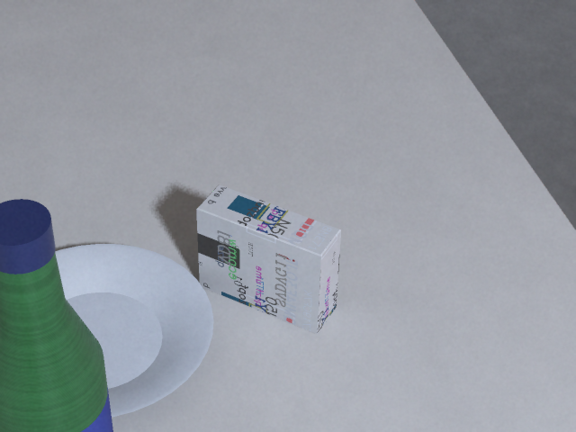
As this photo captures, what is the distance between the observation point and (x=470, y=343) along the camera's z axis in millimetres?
785

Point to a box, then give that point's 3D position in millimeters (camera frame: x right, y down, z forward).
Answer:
(268, 257), at (-12, 27, 765)

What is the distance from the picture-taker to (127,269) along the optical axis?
2.666 ft

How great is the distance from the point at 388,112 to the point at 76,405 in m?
0.470

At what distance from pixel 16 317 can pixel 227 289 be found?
0.278 m

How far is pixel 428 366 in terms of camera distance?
76.9 cm

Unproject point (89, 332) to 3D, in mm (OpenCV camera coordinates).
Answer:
(-95, 56, 580)

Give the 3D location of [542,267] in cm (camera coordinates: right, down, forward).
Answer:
(17.7, 3.6, 83.9)

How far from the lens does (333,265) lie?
0.769 m

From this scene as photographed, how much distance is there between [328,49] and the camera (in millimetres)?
1033

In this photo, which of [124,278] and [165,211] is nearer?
[124,278]

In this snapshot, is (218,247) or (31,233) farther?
(218,247)

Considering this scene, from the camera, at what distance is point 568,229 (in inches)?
34.18

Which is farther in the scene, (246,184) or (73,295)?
(246,184)

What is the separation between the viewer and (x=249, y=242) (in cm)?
76.5

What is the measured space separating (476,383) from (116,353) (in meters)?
0.228

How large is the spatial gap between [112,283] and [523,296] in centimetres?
27.7

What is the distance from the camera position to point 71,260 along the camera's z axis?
32.05 inches
